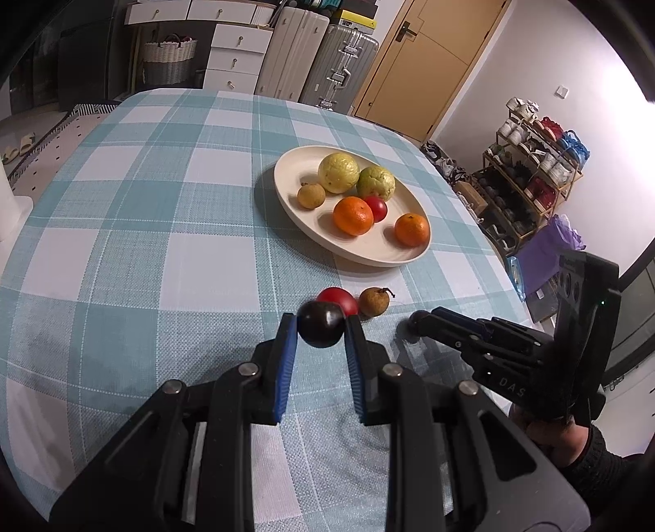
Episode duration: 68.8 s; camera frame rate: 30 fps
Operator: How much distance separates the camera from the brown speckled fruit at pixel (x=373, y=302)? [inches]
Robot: 9.0
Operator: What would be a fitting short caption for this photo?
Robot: Robot gripper sorting fruit on a table
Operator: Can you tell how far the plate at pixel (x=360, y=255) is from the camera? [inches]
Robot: 9.9
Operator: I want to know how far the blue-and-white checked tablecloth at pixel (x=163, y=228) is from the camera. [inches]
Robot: 8.6
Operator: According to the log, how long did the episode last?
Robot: 68.8 s
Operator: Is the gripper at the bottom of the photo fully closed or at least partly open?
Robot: Partly open
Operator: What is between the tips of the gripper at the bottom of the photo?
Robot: A dark, round, plum-like fruit
